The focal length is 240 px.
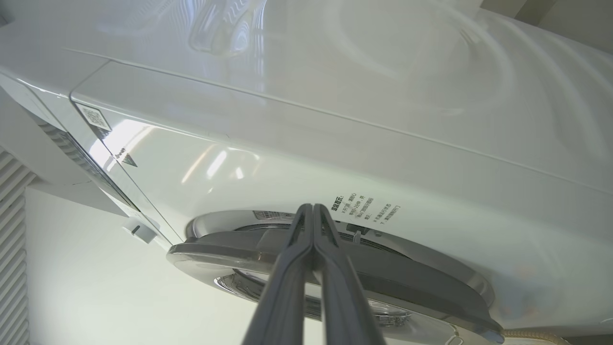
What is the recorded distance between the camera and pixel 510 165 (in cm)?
15.9

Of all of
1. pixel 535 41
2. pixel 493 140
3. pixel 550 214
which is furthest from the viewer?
pixel 535 41

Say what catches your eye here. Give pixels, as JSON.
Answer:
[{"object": "white washing machine", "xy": [288, 143]}, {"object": "washing machine door", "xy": [407, 282]}]

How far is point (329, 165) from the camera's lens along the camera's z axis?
0.139 metres

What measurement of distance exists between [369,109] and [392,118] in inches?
0.68

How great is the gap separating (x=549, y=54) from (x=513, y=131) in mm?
197

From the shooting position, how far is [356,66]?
198mm

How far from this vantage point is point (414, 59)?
0.218 metres

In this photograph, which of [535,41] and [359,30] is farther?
[535,41]

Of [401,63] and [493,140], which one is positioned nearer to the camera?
[493,140]

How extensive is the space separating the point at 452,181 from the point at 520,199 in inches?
1.78

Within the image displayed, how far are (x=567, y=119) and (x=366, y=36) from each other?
197 millimetres

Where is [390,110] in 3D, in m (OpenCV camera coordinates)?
(0.063, -0.045, 0.174)

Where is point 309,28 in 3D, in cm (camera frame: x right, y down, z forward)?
(0.4, -13.6, 22.0)

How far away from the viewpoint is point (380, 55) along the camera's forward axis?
21.3 centimetres

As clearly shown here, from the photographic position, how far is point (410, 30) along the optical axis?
248mm

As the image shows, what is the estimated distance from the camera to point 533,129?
184 mm

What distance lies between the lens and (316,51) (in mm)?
200
